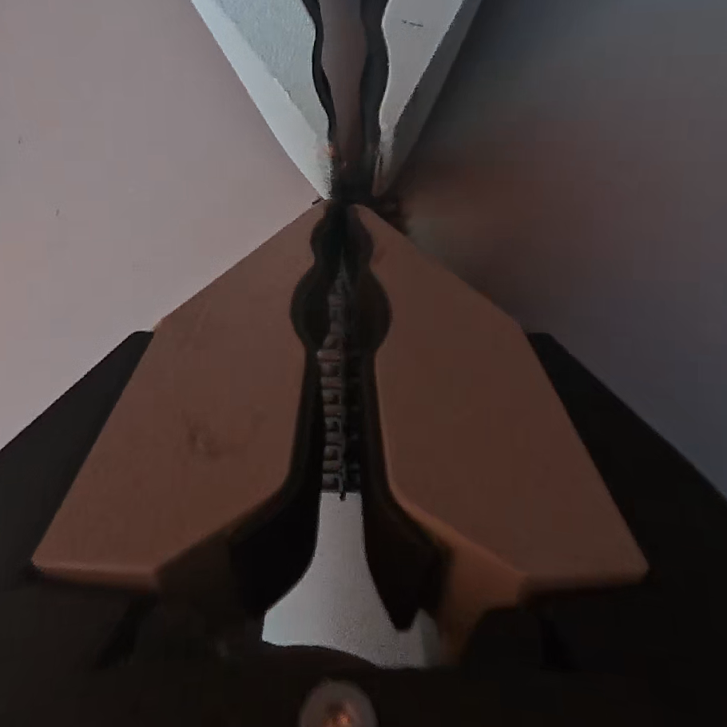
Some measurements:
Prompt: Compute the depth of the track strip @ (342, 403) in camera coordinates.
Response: 15.6 cm.

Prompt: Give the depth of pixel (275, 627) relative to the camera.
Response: 16.1 cm, roughly.

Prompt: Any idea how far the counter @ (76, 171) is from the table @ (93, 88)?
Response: Looks like 2.3 cm.

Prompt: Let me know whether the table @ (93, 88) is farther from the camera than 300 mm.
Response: No

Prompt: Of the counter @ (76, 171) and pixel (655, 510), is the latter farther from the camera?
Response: No

